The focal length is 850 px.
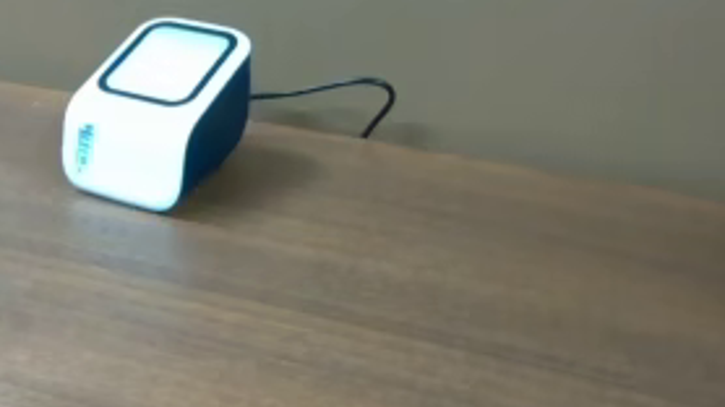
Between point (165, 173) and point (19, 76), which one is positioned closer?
point (165, 173)

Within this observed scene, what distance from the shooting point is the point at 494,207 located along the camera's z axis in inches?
22.61

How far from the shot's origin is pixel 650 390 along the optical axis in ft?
1.381

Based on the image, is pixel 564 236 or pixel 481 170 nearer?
pixel 564 236

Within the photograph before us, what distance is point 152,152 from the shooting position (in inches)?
20.02

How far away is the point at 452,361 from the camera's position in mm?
425

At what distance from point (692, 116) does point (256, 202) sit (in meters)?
0.315

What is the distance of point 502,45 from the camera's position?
0.620 metres

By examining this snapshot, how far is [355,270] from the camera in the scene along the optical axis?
1.604ft

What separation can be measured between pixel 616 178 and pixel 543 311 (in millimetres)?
215

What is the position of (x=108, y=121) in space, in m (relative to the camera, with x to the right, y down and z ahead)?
(-0.158, -0.051, 0.513)

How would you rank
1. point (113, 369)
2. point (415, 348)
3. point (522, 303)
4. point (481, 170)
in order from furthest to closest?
point (481, 170)
point (522, 303)
point (415, 348)
point (113, 369)

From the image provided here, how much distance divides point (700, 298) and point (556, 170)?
0.180 m

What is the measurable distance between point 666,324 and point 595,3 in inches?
9.33

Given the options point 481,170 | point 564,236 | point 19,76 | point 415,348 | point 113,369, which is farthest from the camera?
point 19,76

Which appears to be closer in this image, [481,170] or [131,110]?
[131,110]

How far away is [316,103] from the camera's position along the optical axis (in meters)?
0.669

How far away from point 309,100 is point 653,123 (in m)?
0.256

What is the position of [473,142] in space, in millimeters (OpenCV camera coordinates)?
(84, -48, 657)

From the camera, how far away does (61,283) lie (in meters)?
0.449

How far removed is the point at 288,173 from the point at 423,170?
0.099m

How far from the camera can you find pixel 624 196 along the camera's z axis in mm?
604

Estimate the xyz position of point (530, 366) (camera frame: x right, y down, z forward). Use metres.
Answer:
(0.081, 0.079, 0.427)
